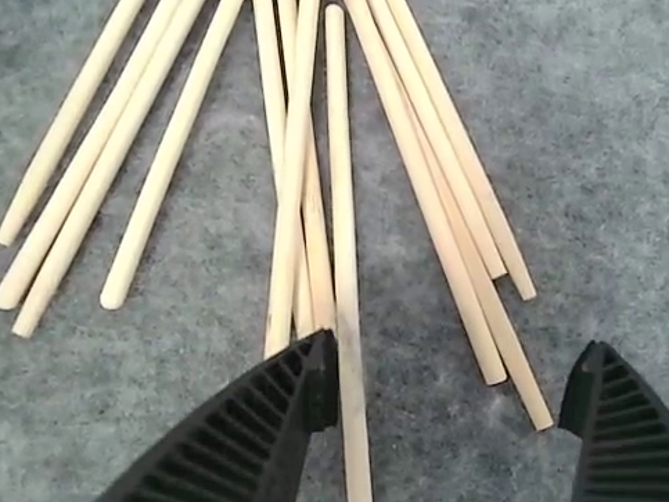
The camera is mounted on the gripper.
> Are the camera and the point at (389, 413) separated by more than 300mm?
No.
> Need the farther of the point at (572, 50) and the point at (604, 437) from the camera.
point at (572, 50)
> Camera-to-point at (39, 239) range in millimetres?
166
